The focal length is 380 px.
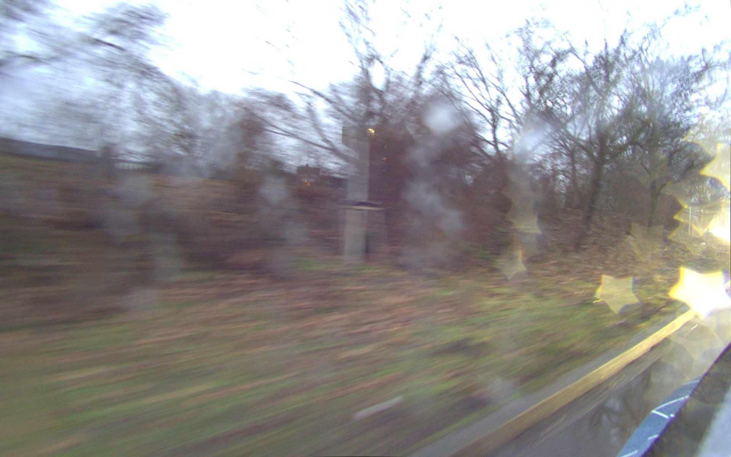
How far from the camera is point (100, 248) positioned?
5020mm

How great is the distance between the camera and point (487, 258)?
29.6 ft

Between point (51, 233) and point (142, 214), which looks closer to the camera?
point (51, 233)

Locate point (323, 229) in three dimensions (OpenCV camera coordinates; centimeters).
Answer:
(-77, 11, 779)

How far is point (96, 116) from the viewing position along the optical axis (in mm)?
6388

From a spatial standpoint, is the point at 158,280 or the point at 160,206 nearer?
the point at 158,280

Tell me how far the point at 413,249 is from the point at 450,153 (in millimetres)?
3098

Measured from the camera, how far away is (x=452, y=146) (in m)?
9.23

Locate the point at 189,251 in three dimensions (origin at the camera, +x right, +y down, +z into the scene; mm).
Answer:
(-2282, 355, 5044)

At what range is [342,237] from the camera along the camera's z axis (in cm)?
729

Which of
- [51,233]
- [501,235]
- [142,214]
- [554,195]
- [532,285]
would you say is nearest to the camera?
[51,233]

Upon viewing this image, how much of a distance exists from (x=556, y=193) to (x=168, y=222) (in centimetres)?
1643

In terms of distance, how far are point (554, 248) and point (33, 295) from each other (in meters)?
12.6

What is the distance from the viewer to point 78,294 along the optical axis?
393cm

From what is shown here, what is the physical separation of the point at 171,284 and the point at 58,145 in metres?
5.32

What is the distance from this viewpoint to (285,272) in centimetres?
530

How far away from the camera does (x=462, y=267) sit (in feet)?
26.8

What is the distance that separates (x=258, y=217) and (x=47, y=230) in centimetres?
262

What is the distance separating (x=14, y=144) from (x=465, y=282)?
28.6 ft

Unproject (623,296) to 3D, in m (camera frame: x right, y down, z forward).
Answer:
(5.14, 1.37, 7.39)

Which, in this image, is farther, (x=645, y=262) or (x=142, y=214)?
(x=645, y=262)

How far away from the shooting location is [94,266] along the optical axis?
444 cm

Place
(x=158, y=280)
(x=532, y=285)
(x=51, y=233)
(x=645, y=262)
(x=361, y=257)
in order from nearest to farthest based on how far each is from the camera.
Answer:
(x=158, y=280) → (x=51, y=233) → (x=361, y=257) → (x=532, y=285) → (x=645, y=262)
